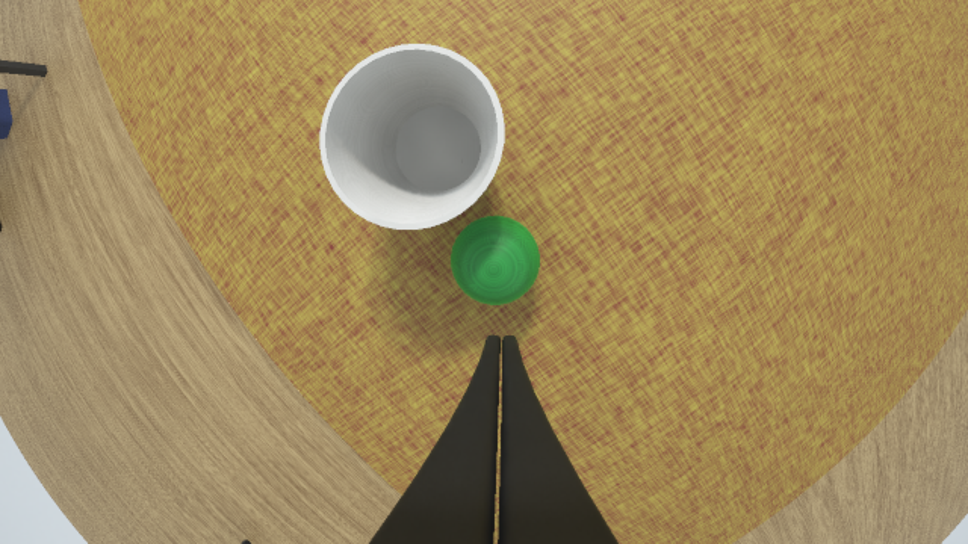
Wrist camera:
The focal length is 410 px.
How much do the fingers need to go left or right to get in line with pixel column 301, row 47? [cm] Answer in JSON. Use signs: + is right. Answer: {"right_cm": -14.8}
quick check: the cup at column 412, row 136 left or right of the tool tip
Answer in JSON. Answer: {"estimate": "left"}
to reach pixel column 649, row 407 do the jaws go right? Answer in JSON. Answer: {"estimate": true}
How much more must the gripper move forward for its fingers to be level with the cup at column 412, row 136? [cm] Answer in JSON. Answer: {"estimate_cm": 13.8}
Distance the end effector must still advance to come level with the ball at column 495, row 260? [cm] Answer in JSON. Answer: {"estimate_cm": 8.7}
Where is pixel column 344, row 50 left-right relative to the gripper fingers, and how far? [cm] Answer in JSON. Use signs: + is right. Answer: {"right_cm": -11.2}
